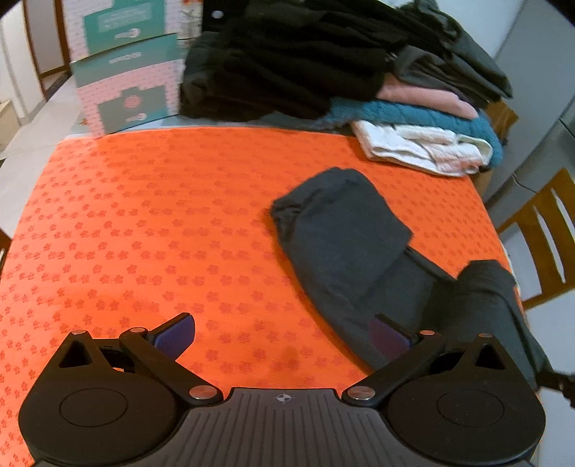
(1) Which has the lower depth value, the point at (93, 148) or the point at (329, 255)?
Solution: the point at (329, 255)
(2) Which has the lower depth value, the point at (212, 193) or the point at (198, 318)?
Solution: the point at (198, 318)
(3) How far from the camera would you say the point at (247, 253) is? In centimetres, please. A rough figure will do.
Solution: around 30 centimetres
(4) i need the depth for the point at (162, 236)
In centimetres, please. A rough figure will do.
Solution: around 29 centimetres
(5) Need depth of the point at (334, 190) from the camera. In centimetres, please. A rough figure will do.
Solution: around 30 centimetres
